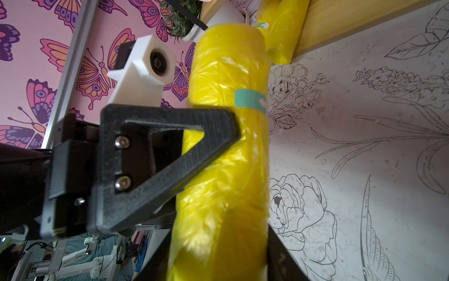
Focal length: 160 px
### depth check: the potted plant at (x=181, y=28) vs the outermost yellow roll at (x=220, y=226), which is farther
the potted plant

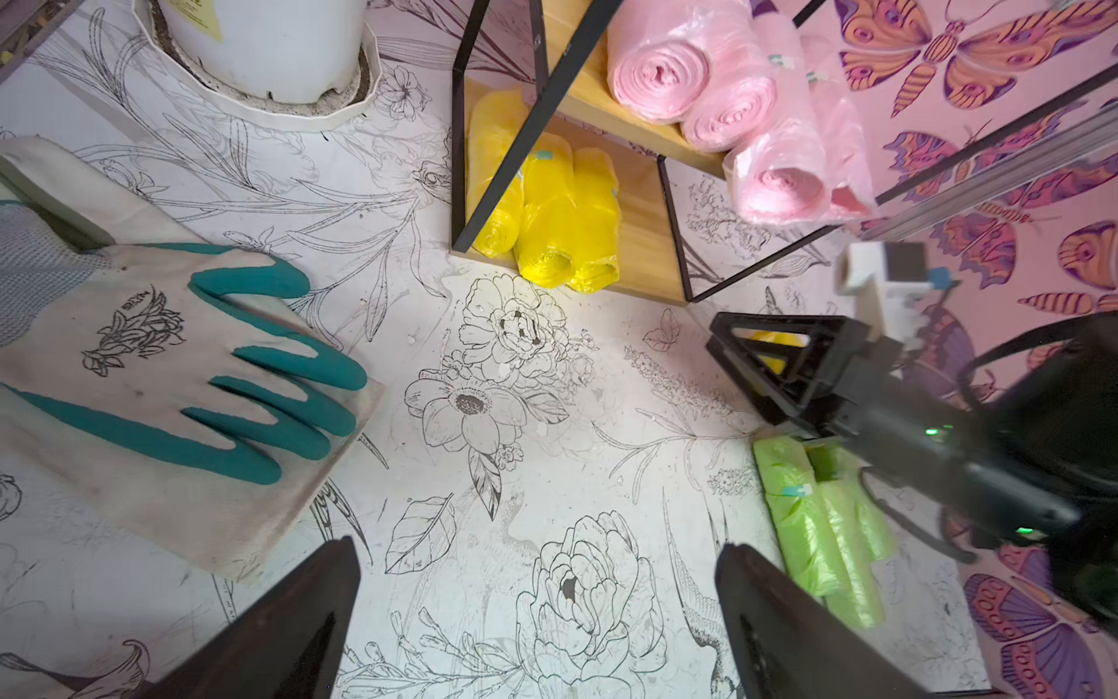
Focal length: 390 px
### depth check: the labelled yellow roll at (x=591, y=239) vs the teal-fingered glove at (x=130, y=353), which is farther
the labelled yellow roll

